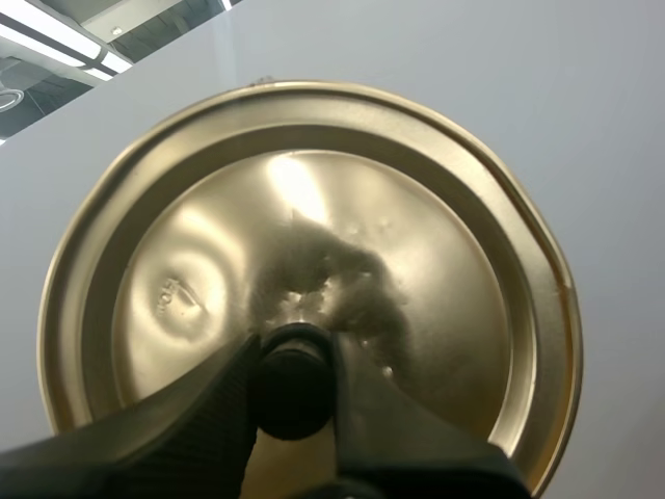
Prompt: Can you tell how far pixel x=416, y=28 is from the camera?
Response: I'd estimate 40.0 centimeters.

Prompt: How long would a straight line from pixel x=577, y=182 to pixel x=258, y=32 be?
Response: approx 34.4 centimeters

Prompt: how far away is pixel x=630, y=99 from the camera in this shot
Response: Maybe 37.9 centimeters.

